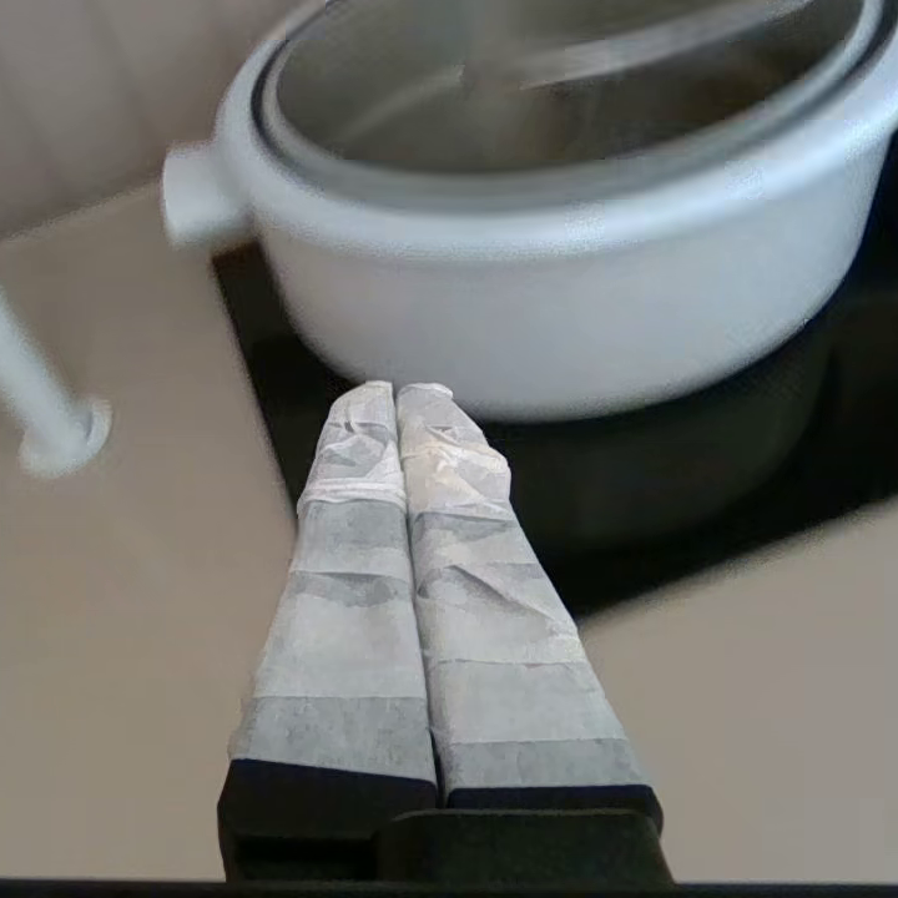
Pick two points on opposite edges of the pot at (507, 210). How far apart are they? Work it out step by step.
Real span ≈ 33.3 cm
Edges: (164, 212), (868, 209)
Apparent span = √((868 − 164)² + (212 − 209)²) = 704 px
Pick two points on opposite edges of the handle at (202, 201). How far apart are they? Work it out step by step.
Real span ≈ 5.8 cm
Edges: (191, 145), (213, 250)
Apparent span = √((213 − 191)² + (250 − 145)²) = 107 px
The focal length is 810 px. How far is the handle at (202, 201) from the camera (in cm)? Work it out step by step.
Distance from the camera = focal length × real span ÷ apparent span = 810 × 5.8 ÷ 107 = 43.9 cm
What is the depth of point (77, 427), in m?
0.47
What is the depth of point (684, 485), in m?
0.36
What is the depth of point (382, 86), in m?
0.52
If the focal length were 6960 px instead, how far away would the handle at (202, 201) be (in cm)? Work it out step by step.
Distance from the camera = focal length × real span ÷ apparent span = 6960 × 5.8 ÷ 107 = 377.3 cm
